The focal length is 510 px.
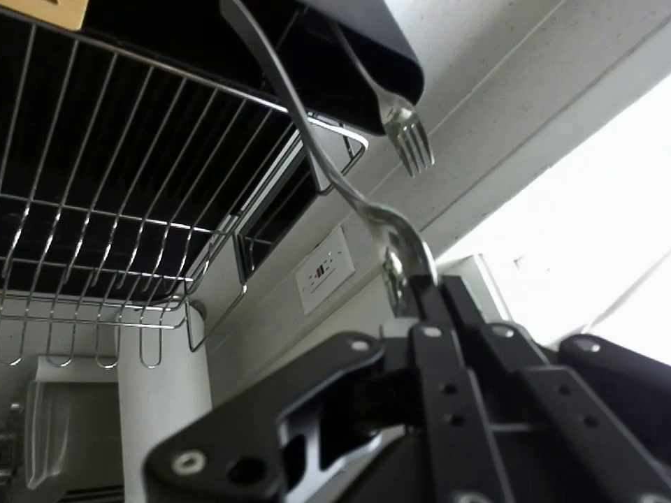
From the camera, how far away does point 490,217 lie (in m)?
0.524

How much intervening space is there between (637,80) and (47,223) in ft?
1.796

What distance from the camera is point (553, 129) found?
507mm

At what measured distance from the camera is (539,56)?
0.536 m

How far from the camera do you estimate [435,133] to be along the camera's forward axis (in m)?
0.635

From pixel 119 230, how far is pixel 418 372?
48.0cm

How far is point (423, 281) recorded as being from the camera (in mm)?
159

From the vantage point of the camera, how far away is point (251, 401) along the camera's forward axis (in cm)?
9.9

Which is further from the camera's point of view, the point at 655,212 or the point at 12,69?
the point at 655,212

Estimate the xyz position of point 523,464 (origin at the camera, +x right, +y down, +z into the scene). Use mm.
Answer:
(32, 36, 86)

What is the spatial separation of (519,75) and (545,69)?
3.0 cm

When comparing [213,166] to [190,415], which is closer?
[213,166]

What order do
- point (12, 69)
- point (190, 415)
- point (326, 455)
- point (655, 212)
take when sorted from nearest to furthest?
point (326, 455) < point (12, 69) < point (655, 212) < point (190, 415)

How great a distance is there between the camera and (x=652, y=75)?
426mm

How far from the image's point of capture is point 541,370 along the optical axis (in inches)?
4.04

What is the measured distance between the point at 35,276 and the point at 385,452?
0.554m

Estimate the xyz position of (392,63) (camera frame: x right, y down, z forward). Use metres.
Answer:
(0.034, -0.113, 0.309)

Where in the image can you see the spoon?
(324, 161)
